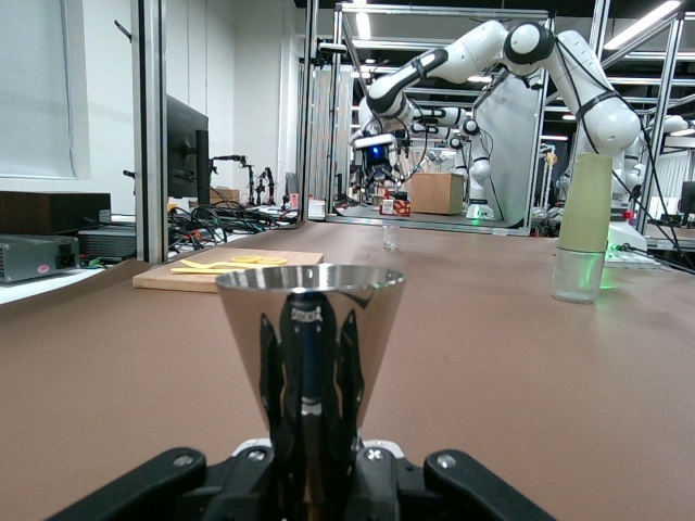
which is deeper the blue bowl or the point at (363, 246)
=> The camera can't see the blue bowl from here.
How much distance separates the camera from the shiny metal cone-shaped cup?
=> 0.095m
